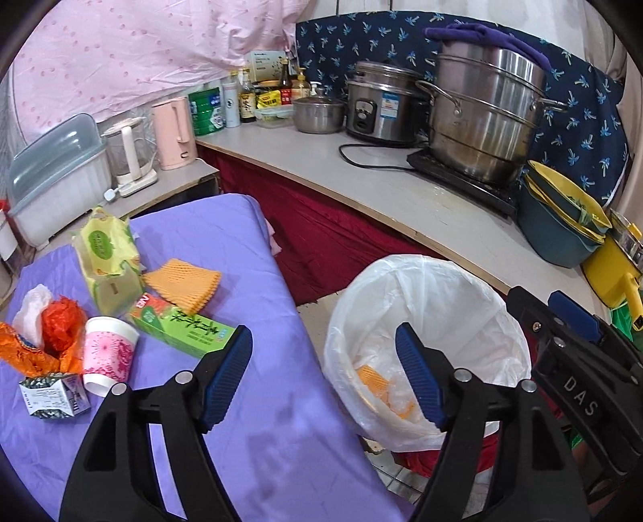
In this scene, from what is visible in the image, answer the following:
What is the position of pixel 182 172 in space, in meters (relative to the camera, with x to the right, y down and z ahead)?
(-0.449, -0.283, 0.664)

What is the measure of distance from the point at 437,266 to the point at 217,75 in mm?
1109

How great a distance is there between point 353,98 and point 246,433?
80.8 cm

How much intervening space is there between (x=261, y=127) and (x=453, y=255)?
81.1 centimetres

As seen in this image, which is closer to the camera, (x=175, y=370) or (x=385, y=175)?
(x=175, y=370)

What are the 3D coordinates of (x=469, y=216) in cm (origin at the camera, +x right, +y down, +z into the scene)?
(28.6, -8.6, 41.6)

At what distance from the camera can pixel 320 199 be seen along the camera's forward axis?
1.806ft

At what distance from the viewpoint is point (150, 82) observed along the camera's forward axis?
0.555 meters

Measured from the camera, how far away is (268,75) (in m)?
0.900

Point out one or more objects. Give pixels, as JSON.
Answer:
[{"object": "cup", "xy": [107, 353]}]

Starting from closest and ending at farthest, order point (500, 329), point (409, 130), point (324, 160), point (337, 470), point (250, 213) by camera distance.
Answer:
1. point (337, 470)
2. point (500, 329)
3. point (250, 213)
4. point (324, 160)
5. point (409, 130)

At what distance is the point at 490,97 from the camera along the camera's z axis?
31.6cm

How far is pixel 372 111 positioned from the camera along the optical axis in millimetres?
600

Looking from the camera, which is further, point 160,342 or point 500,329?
point 500,329

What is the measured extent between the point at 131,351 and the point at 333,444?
9.58 inches

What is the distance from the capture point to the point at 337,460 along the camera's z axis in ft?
0.573

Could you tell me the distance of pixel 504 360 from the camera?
0.222 metres

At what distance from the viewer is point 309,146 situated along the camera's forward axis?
0.641 meters
